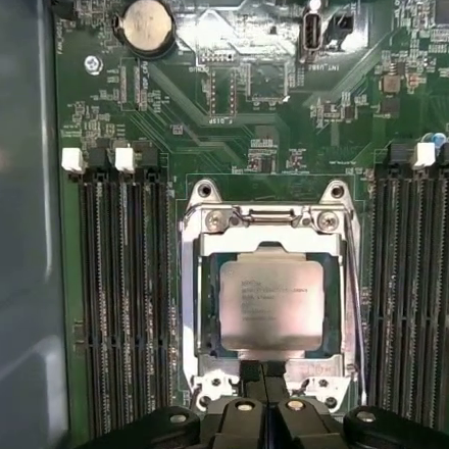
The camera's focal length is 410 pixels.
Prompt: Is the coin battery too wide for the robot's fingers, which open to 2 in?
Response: no

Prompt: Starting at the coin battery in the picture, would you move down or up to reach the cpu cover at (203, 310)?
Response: down

